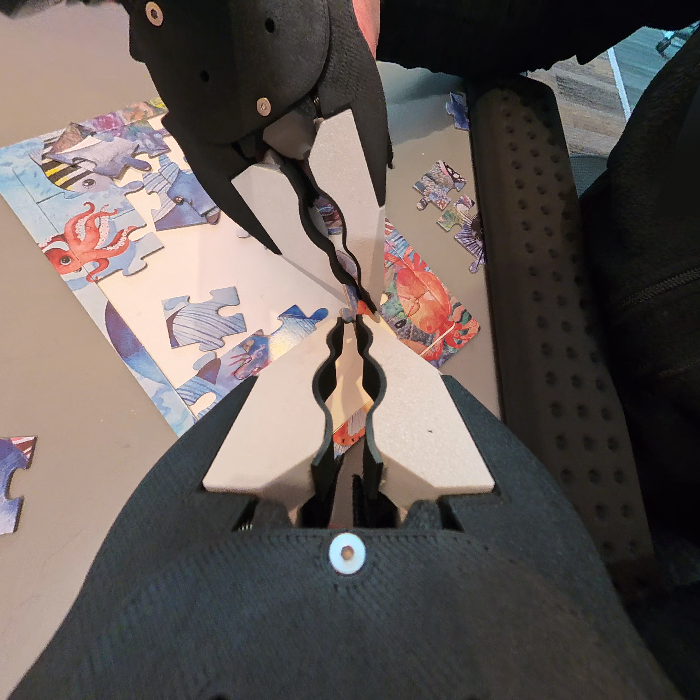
### Tell me how far it is between pixel (405, 442) and the half-built puzzle at (113, 234). Roughly is fine.
I'd say 24cm.

### Is it the case that pixel (486, 26) is closer to the camera than the half-built puzzle at (113, 234)?
no

### Which is farther out, pixel (112, 501) or pixel (462, 276)?
Probably pixel (462, 276).

